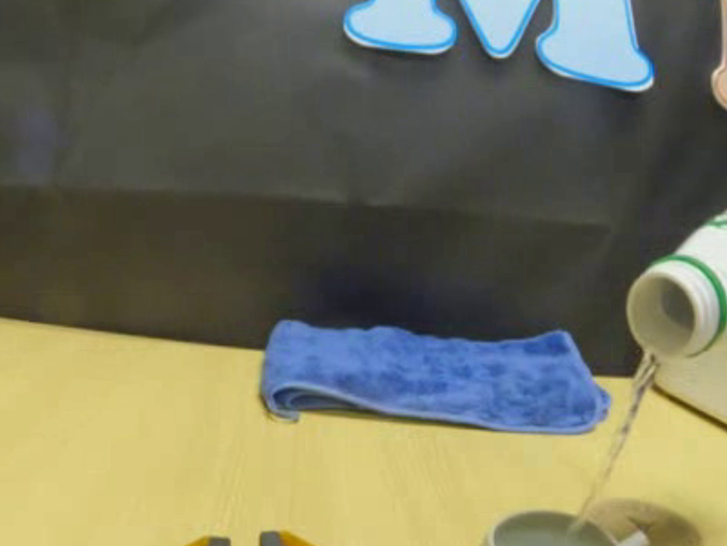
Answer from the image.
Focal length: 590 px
How far is point (322, 26) from the folded blue towel seen at (433, 379)? I need it in centimeters.
44.6 centimeters.
Work out how far point (622, 11) is from point (466, 403). I need it in centimeters.
58.2 centimeters.
which one closer to camera, point (322, 26) or point (304, 488)?
Point (304, 488).
What's the distance to the folded blue towel seen at (433, 379) from the camera position? I need it in centimeters.
55.8 centimeters.
quick q: point (471, 13) under 100 centimeters from the cam? Yes or no?
Yes.
